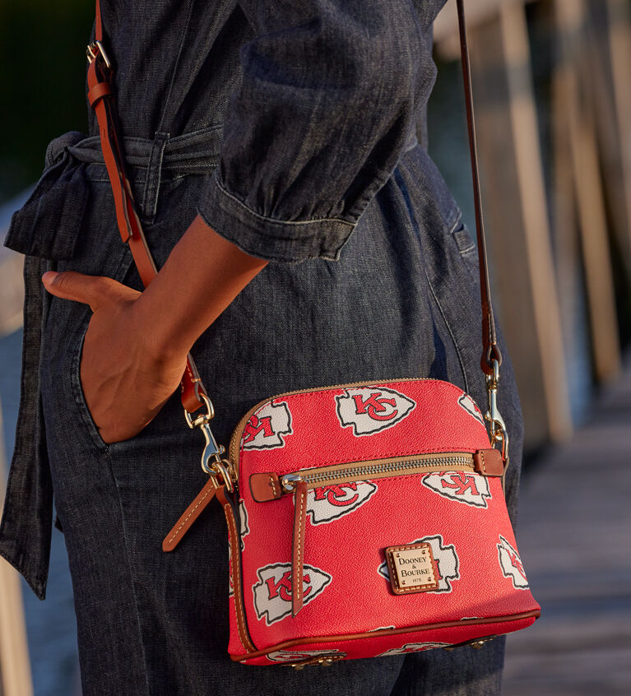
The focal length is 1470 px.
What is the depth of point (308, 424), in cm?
101.0
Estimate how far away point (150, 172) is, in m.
1.029
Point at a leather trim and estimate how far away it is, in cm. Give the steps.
Location: (386, 633)
Opposite edges: (230, 656), (539, 611)
Size in pixels = sqrt((539 - 230)**2 + (656 - 611)**2) = 312 px
Real size ~ 20.7 cm
Depth = focal length * real size / size in pixels = 1470 * 20.7 / 312 = 97.5 cm
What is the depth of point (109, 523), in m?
1.032
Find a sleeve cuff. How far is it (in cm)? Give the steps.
Location: (271, 229)
Opposite edges: (197, 208), (341, 249)
Size in pixels = sqrt((341 - 197)**2 + (249 - 208)**2) = 150 px
Real size ~ 9.6 cm
Depth = focal length * real size / size in pixels = 1470 * 9.6 / 150 = 94.1 cm
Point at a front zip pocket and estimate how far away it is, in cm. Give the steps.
Location: (341, 476)
Opposite edges: (256, 501), (478, 453)
Size in pixels = sqrt((478 - 256)**2 + (501 - 453)**2) = 227 px
Real size ~ 15.5 cm
Depth = focal length * real size / size in pixels = 1470 * 15.5 / 227 = 100.4 cm
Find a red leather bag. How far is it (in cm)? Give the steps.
Location: (368, 527)
Opposite edges: (176, 527), (507, 515)
Size in pixels = sqrt((507 - 176)**2 + (527 - 515)**2) = 331 px
Real size ~ 22.5 cm
Depth = focal length * real size / size in pixels = 1470 * 22.5 / 331 = 99.9 cm
